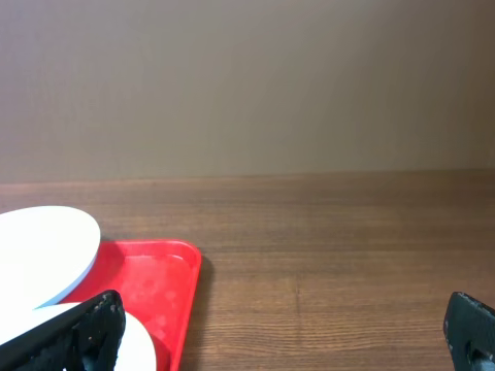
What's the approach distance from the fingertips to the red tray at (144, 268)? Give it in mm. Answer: About 234 millimeters
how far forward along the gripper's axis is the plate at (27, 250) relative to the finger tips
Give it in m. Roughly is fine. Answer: About 0.25 meters
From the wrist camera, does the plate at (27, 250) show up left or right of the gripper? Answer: Left
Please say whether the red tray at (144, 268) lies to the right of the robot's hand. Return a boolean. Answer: False
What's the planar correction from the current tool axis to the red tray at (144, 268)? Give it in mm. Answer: Left by 161 millimeters and down by 175 millimeters
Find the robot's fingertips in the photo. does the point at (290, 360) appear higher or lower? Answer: Lower
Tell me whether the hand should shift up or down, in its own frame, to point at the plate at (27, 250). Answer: Down
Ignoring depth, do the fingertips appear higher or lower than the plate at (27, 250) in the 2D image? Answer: Lower
